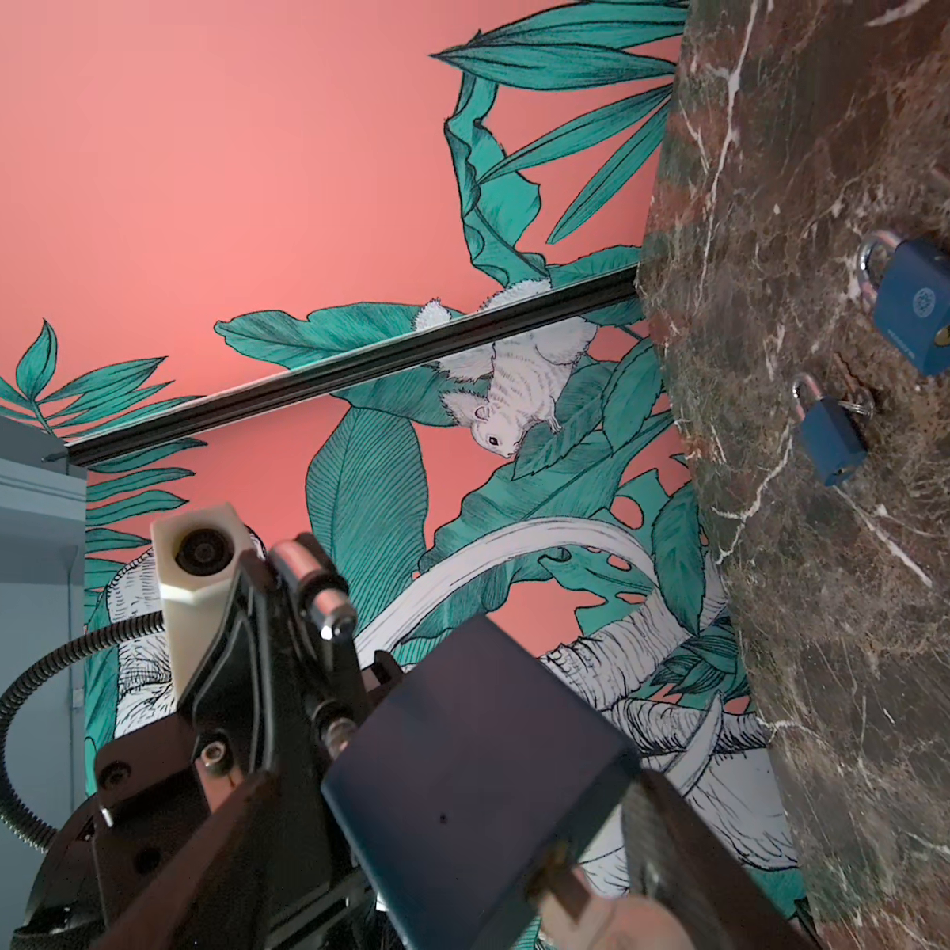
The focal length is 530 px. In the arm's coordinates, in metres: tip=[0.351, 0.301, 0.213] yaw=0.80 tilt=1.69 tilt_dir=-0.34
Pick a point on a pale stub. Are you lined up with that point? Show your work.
Pale stub: pixel (568, 901)
Where the gripper would land if lowered straight down: (441, 797)
Error right in the image ~ -0.004 m
Error up in the image ~ 0.014 m (measured parallel to the ground, though from here the point appears below the landing spot)
Image right, in the arm's axes = (cos(yaw), sin(yaw)) = (cos(0.80), sin(0.80)) = (0.697, 0.717)
Image up, in the arm's axes = (-sin(yaw), cos(yaw)) = (-0.717, 0.697)
Move = error right * image right + error up * image up = -0.004 * (0.697, 0.717) + 0.014 * (-0.717, 0.697) = (-0.013, 0.007) m
New position = tip + move = (0.351, 0.301) + (-0.013, 0.007) = (0.338, 0.308) m
Length of the move = sqrt((-0.013)**2 + 0.007**2) = 0.015 m
Lined up (within 0.02 m)? 0.015 < 0.02, so yes
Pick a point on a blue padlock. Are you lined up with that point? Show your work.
Blue padlock: pixel (475, 765)
Where the gripper would land if lowered straight down: (441, 797)
Error right in the image ~ -0.010 m (measured parallel to the ground, though from here the point appears right of the landing spot)
Error up in the image ~ -0.003 m
Image right, in the arm's axes = (cos(yaw), sin(yaw)) = (cos(0.80), sin(0.80)) = (0.697, 0.717)
Image up, in the arm's axes = (-sin(yaw), cos(yaw)) = (-0.717, 0.697)
Move = error right * image right + error up * image up = -0.010 * (0.697, 0.717) + (-0.003) * (-0.717, 0.697) = (-0.005, -0.009) m
New position = tip + move = (0.351, 0.301) + (-0.005, -0.009) = (0.346, 0.292) m
Length of the move = sqrt((-0.005)**2 + (-0.009)**2) = 0.010 m
Lined up (within 0.02 m)? 0.010 < 0.02, so yes
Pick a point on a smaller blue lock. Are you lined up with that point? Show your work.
Smaller blue lock: pixel (831, 440)
Where the gripper would land if lowered straight down: (441, 797)
Error right in the image ~ 0.163 m
Error up in the image ~ -0.181 m (measured parallel to the ground, though from here the point appears above the landing spot)
Image right, in the arm's axes = (cos(yaw), sin(yaw)) = (cos(0.80), sin(0.80)) = (0.697, 0.717)
Image up, in the arm's axes = (-sin(yaw), cos(yaw)) = (-0.717, 0.697)
Move = error right * image right + error up * image up = 0.163 * (0.697, 0.717) + (-0.181) * (-0.717, 0.697) = (0.243, -0.009) m
New position = tip + move = (0.351, 0.301) + (0.243, -0.009) = (0.594, 0.292) m
Length of the move = sqrt(0.243**2 + (-0.009)**2) = 0.243 m
Lined up (within 0.02 m)? 0.243 >= 0.02, so no
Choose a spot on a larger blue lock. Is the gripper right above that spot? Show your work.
Larger blue lock: pixel (922, 309)
Where the gripper would land if lowered straight down: (441, 797)
Error right in the image ~ 0.066 m
Error up in the image ~ -0.158 m (measured parallel to the ground, though from here the point appears above the landing spot)
Image right, in the arm's axes = (cos(yaw), sin(yaw)) = (cos(0.80), sin(0.80)) = (0.697, 0.717)
Image up, in the arm's axes = (-sin(yaw), cos(yaw)) = (-0.717, 0.697)
Move = error right * image right + error up * image up = 0.066 * (0.697, 0.717) + (-0.158) * (-0.717, 0.697) = (0.159, -0.063) m
New position = tip + move = (0.351, 0.301) + (0.159, -0.063) = (0.510, 0.238) m
Length of the move = sqrt(0.159**2 + (-0.063)**2) = 0.171 m
Lined up (within 0.02 m)? 0.171 >= 0.02, so no
